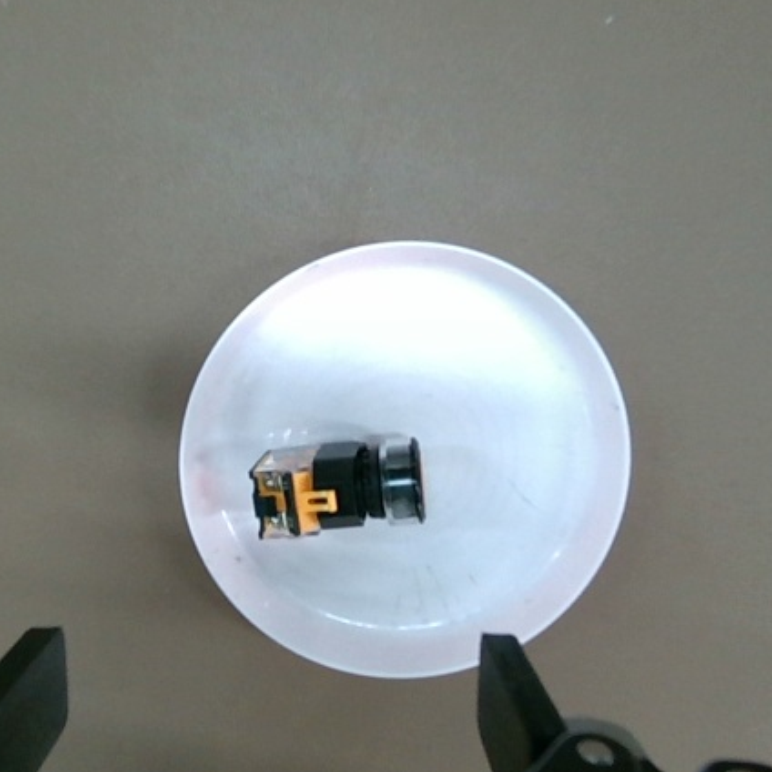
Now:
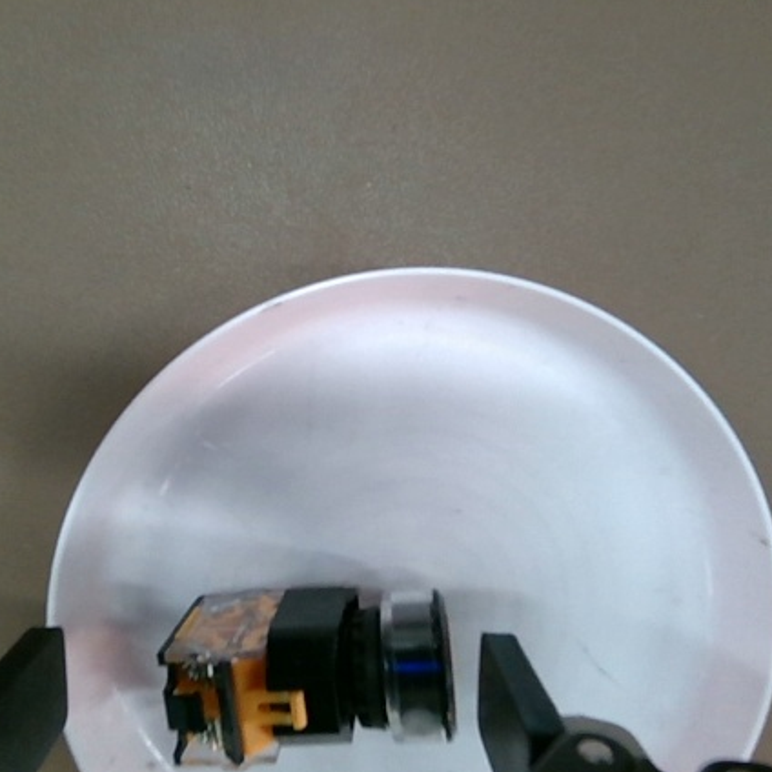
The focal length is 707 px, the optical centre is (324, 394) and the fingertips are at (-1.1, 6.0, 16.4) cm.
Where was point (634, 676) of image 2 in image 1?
[543, 501]
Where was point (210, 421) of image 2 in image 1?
[273, 340]
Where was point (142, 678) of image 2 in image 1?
[234, 505]
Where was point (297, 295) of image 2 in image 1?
[326, 260]
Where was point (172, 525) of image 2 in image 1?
[250, 406]
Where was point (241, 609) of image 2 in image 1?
[294, 454]
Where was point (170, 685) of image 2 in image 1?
[256, 491]
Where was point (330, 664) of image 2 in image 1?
[350, 475]
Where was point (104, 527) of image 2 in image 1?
[210, 407]
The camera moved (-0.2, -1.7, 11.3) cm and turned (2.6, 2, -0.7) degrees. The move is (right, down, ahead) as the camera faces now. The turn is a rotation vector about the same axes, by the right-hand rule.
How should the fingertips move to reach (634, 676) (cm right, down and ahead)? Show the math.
Match in image 1: (543, 501)
Lens distortion: small
With the camera's turn undone = (543, 501) rotated by (-2.6, -2, 0.7) degrees = (516, 535)
Shift in y = 535 - 676 = -141 px
Pixels from centre = 535 - 394 = 141 px
Depth = (focal length * move down - pixels from centre * move ahead) / shift = (707 * (-1.7) - 141 * 11.3) / (-141) = (-1201.9 - 1593.3) / (-141) = -2795.2 / (-141) = 19.8 cm
Right of the camera ≈ 8.8 cm
Down from the camera ≈ 8.0 cm
Offset = (right, down, depth) - fingertips = (8.8, 8.0, 19.8) - (-1.1, 6.0, 16.4) = (9.9, 2.0, 3.4) cm
Between the fingers? no
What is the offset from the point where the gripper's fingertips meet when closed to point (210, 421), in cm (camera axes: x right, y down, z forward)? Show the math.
Match in image 1: (273, 340)
Lens distortion: small
With the camera's turn undone = (273, 340) rotated by (-2.6, -2, 0.7) degrees = (249, 371)
Shift in y = 371 - 421 = -50 px
Pixels from centre = 371 - 394 = -23 px
Depth = (focal length * move down - pixels from centre * move ahead) / shift = (707 * (-1.7) - (-23) * 11.3) / (-50) = (-1201.9 - (-259.9)) / (-50) = -942 / (-50) = 18.8 cm
Right of the camera = (x - centre x) * depth / focal length = (210 - 324) * 18.8 / 707 = -3.0 cm
Down from the camera = (y - centre y) * depth / focal length = (421 - 394) * 18.8 / 707 = 0.7 cm
Offset = (right, down, depth) - fingertips = (-3.0, 0.7, 18.8) - (-1.1, 6.0, 16.4) = (-1.9, -5.3, 2.4) cm
Between the fingers? no
